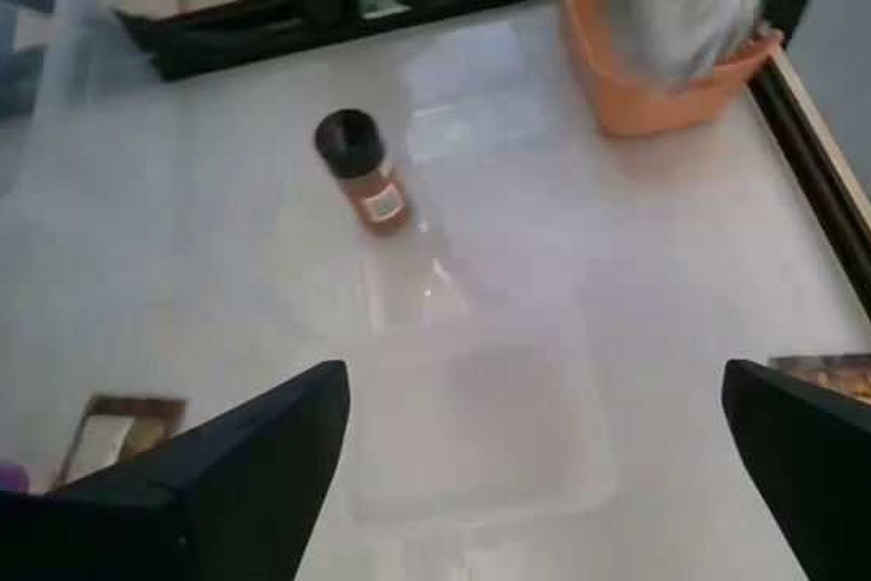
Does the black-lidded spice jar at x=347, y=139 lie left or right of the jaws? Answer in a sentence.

To bring the tool in line with the black-lidded spice jar at x=347, y=139, nudge it left.

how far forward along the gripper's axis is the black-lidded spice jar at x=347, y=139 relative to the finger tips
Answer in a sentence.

Along the gripper's pointing direction, the black-lidded spice jar at x=347, y=139 lies ahead of the fingertips by 26.9 cm.

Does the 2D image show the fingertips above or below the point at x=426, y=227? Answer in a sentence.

In the 2D image, the fingertips are below the point at x=426, y=227.

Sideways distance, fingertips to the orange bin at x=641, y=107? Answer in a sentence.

Compared with the fingertips, the orange bin at x=641, y=107 sits off to the side by 10.6 cm to the right.

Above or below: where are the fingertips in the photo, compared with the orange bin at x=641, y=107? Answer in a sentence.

In the photo, the fingertips are below the orange bin at x=641, y=107.

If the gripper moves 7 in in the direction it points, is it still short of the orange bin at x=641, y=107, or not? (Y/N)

Y

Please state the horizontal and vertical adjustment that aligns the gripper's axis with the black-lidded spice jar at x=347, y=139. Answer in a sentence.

The gripper should go 10.8 cm to the left and 2.7 cm up.

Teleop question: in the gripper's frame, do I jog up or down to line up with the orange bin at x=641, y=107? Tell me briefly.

Shift up.

